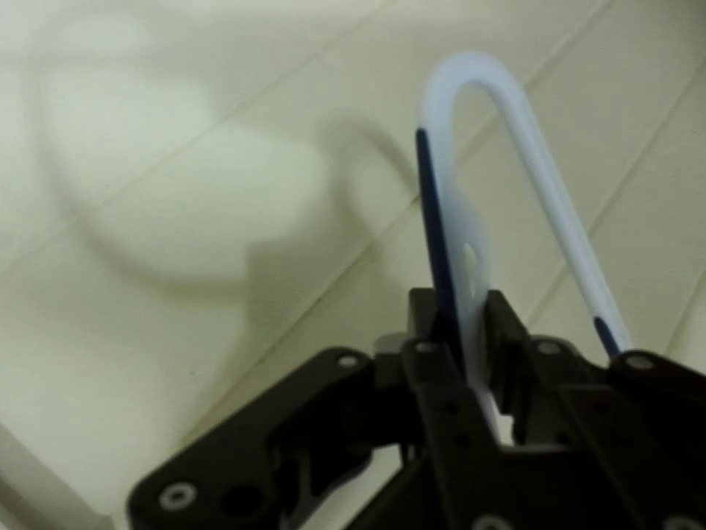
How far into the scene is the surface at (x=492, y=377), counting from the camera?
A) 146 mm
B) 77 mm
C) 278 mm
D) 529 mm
A) 146 mm
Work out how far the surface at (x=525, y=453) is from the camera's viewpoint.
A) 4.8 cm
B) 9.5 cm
B) 9.5 cm
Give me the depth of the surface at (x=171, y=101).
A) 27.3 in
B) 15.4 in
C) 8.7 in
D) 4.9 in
C) 8.7 in
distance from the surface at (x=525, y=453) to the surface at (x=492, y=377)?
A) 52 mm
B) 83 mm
A) 52 mm
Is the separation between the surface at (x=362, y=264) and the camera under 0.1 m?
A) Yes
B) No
B) No
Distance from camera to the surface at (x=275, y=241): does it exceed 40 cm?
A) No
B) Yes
A) No
